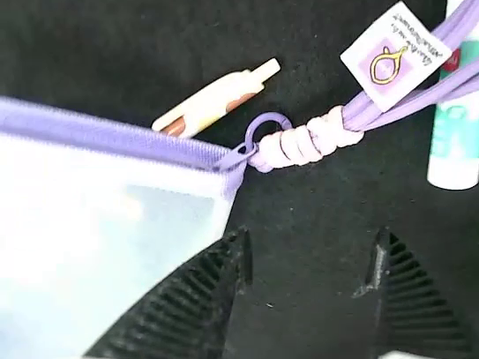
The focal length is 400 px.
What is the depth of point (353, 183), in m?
0.195
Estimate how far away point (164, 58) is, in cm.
17.5
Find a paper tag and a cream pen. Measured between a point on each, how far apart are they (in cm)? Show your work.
Paper tag: pixel (394, 44), depth ≈ 14.8 cm
Cream pen: pixel (216, 95), depth ≈ 17.3 cm
Difference across the image ≈ 7.1 cm
Depth difference = 17.3 − 14.8 = 2.5 cm
Total distance = √(difference across the image² + depth difference²) = √(7.1² + 2.5²) = 7.5 cm
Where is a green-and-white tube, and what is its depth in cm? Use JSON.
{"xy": [459, 113], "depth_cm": 16.4}
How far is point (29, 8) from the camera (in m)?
0.169
